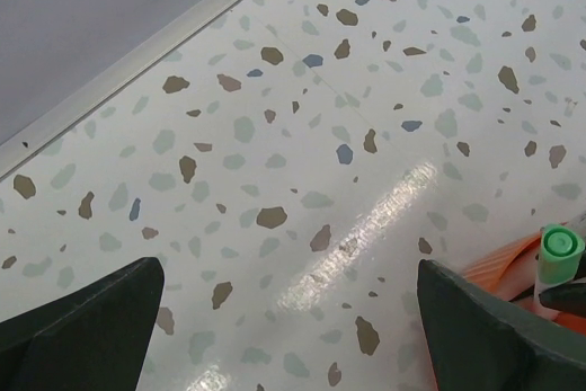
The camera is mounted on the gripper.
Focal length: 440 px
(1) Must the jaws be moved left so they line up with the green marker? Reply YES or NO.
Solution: NO.
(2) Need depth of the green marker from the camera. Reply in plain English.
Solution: From where the picture was taken, the green marker is about 13.5 cm away.
